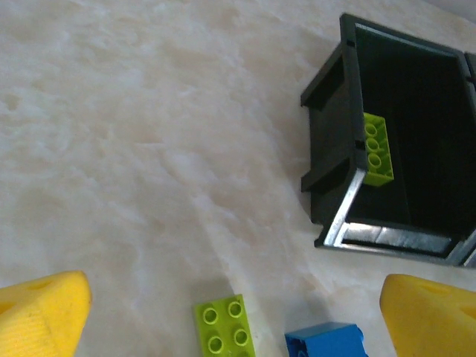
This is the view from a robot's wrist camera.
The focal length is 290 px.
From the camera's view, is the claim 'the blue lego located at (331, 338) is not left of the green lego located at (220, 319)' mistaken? no
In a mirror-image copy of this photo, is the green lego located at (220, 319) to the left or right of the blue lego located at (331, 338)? right
